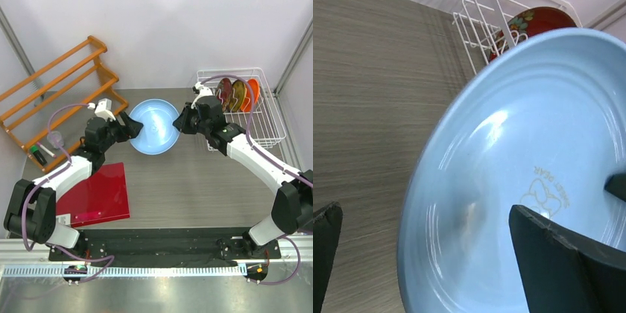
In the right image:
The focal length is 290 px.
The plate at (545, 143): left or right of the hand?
Right.
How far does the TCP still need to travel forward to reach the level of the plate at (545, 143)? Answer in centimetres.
Approximately 4.4 centimeters.
